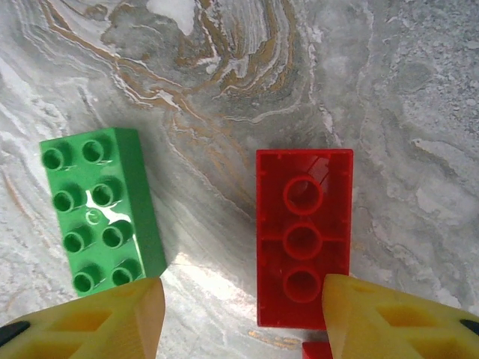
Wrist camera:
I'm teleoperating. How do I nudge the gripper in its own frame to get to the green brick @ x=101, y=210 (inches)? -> Left: 2.1 inches, up: 0.6 inches, forward: 1.0 inches
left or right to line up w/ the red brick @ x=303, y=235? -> Right
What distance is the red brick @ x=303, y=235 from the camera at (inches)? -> 4.2 inches
